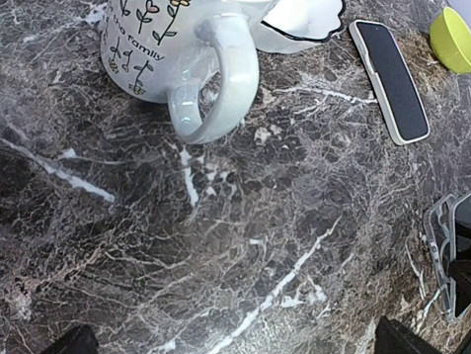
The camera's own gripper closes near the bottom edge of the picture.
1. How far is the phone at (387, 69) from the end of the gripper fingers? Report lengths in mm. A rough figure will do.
351
